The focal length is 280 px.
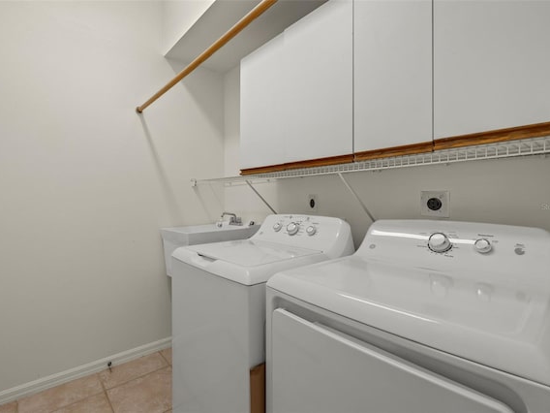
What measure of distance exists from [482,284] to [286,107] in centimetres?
116

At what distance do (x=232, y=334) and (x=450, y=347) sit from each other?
0.71m

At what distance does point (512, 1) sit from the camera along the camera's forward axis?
815mm

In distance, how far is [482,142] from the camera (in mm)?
870

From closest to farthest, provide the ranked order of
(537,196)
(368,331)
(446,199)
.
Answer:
(368,331)
(537,196)
(446,199)

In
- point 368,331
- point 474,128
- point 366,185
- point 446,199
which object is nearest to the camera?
point 368,331

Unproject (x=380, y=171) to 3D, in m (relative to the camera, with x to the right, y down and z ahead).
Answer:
(0.56, -0.19, 1.51)

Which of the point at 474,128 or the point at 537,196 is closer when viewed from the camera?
the point at 474,128

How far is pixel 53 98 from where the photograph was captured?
1.78m

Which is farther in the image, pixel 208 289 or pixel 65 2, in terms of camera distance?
pixel 65 2

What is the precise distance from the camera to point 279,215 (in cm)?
171

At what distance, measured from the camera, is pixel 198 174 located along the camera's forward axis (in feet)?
8.24

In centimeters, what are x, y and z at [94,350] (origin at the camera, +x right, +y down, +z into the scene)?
(-129, 102, 194)

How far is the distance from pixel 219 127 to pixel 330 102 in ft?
5.25

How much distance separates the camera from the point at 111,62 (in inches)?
79.4

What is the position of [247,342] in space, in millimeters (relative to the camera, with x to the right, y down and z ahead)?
(-96, 466, 951)

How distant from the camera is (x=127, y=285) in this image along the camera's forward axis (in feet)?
6.88

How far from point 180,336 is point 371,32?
64.1 inches

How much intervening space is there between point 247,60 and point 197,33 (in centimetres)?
54

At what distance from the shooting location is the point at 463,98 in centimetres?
91

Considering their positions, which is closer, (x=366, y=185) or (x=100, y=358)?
(x=366, y=185)

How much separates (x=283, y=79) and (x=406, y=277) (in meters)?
1.17

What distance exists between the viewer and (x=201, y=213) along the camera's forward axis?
99.6 inches
